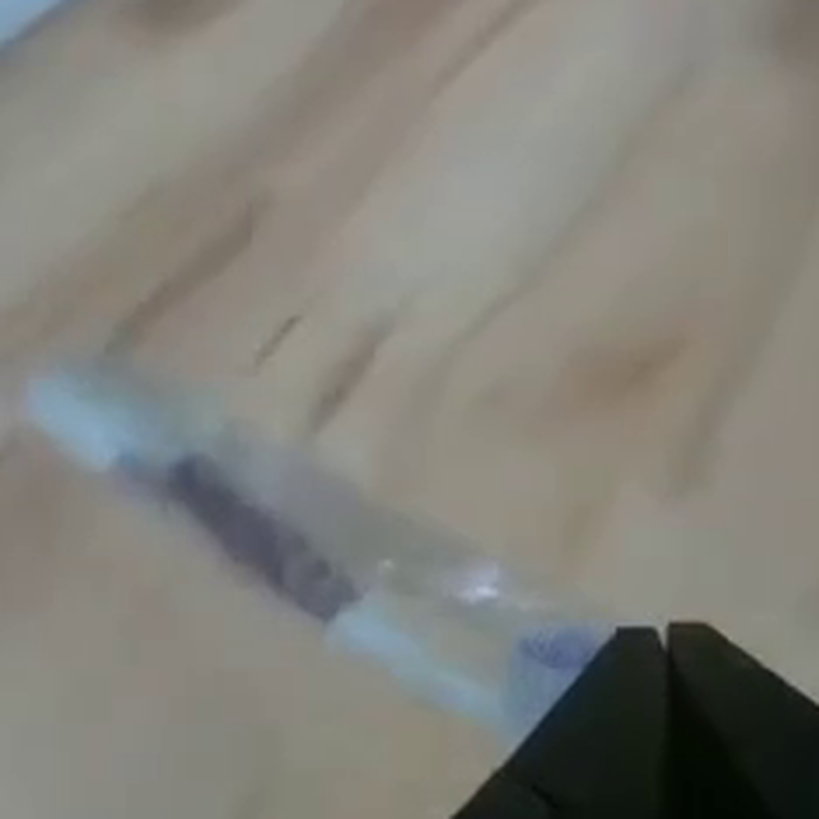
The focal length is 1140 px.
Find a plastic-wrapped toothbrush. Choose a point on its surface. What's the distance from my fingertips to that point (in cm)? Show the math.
Where the fingertips would meet: pixel (672, 667), depth: about 11.0 cm
Plastic-wrapped toothbrush: pixel (414, 603), depth: about 28.2 cm
Ahead = object depth - fingertip depth = 28.2 - 11.0 = 17.2 cm
Right of the fingertips: about -4.8 cm
Down from the fingertips: about 1.4 cm
Distance = sqrt(ahead^2 + right^2 + down^2) = sqrt(17.2^2 + (-4.8)^2 + 1.4^2) = 17.9 cm
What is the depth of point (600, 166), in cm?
38.4
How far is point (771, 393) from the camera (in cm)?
37.4
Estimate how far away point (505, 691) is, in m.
0.283
